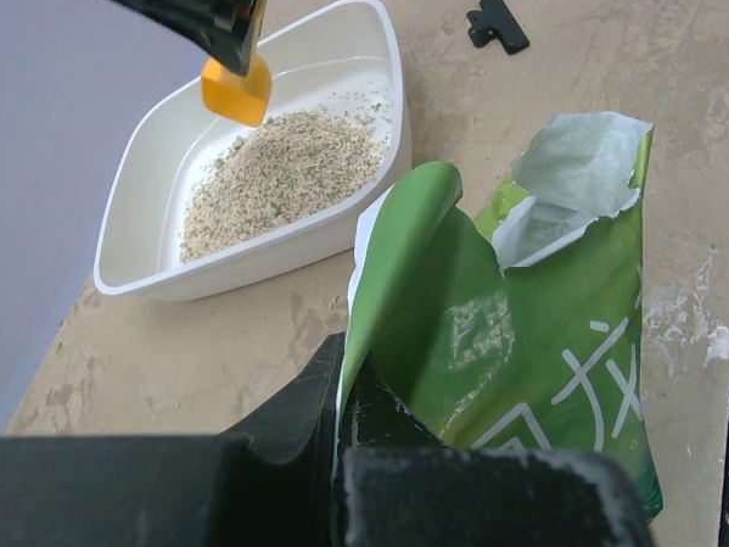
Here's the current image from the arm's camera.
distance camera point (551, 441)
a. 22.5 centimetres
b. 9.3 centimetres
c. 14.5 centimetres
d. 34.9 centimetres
c
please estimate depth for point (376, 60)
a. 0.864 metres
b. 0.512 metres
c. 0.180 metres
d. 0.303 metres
b
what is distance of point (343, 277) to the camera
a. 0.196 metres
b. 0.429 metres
b
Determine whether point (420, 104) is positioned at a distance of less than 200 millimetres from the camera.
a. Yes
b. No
b
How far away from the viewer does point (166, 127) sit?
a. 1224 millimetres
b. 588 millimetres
b
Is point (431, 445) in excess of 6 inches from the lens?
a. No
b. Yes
a
